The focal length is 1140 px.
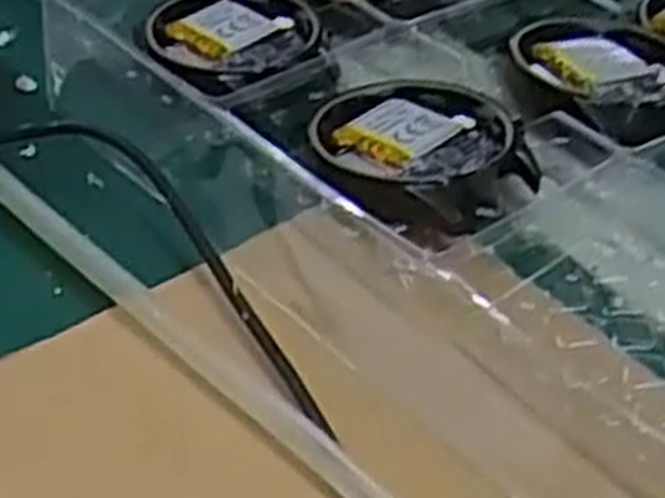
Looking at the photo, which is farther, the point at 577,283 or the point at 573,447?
the point at 577,283

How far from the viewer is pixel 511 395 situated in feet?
0.70

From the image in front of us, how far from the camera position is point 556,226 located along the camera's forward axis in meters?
0.25

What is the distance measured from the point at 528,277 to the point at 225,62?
0.10 meters

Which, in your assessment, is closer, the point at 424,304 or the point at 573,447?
the point at 573,447

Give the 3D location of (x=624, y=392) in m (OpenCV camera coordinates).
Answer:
(0.053, 0.027, 0.215)

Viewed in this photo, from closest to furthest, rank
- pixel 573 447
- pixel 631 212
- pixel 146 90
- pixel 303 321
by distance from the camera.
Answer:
1. pixel 573 447
2. pixel 303 321
3. pixel 631 212
4. pixel 146 90

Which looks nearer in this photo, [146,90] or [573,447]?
[573,447]

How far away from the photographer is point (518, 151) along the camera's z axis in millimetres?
254

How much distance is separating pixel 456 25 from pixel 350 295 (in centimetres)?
10.7

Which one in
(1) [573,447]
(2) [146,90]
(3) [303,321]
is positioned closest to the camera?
(1) [573,447]

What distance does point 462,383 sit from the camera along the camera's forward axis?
21.9 centimetres

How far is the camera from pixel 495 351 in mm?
222

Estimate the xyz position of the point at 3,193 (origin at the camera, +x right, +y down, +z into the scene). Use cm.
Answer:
(-7.1, -1.2, 24.1)

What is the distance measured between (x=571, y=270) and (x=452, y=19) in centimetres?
9.4

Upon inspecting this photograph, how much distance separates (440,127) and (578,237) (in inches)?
1.62

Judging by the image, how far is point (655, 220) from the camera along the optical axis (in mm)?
261

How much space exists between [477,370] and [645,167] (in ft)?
0.26

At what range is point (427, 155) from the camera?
0.26m

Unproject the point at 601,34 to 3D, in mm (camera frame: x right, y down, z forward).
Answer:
(69, -55, 307)

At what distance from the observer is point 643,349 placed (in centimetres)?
22.3

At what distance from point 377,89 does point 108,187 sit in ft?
0.22

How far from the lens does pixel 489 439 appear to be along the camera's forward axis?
21.0 centimetres
